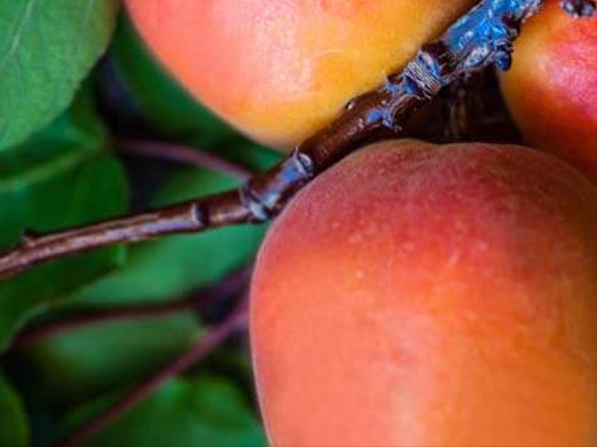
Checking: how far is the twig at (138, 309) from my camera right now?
0.293 m.
